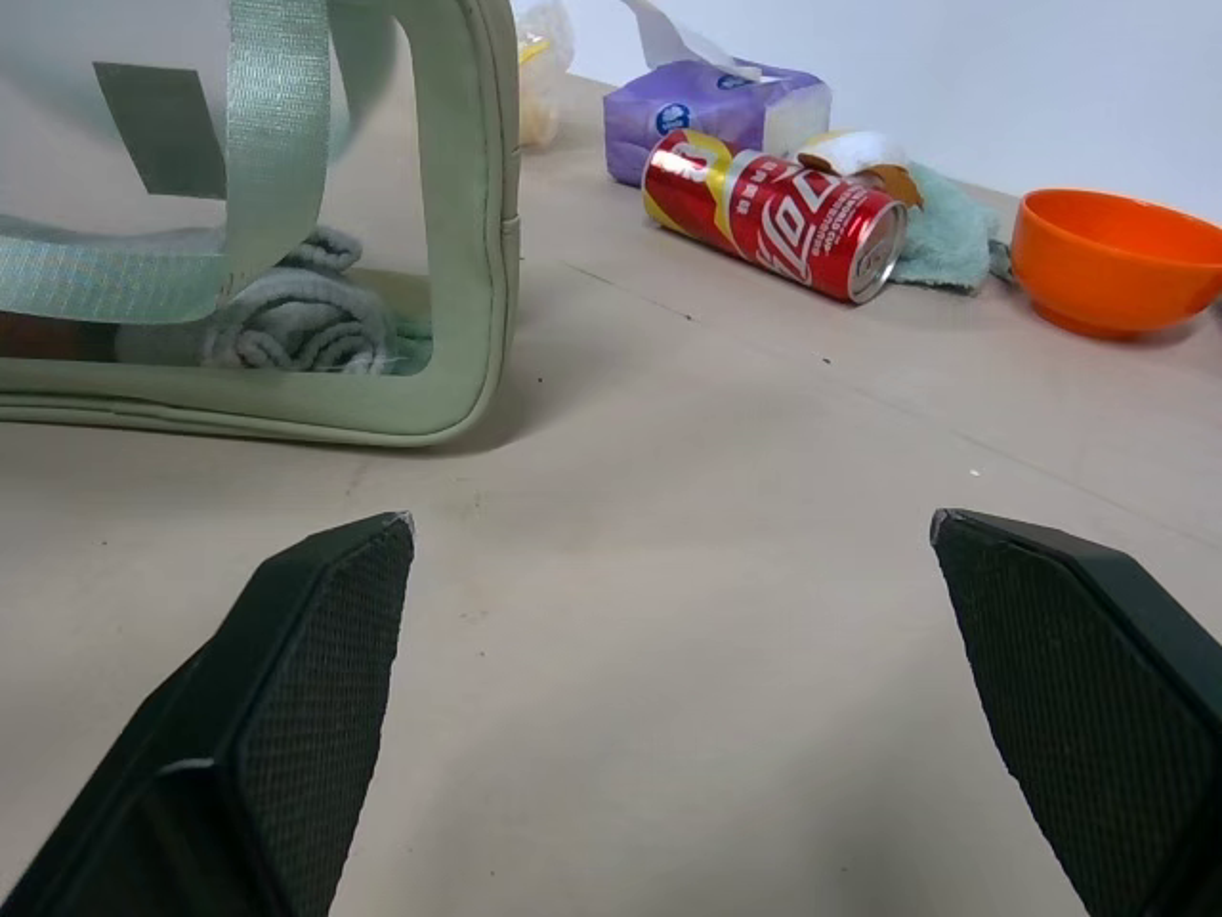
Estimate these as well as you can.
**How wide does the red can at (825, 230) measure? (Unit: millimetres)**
52 mm.

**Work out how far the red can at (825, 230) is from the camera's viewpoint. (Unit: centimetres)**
36.2 cm.

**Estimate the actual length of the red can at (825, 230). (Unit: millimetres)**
143 mm.

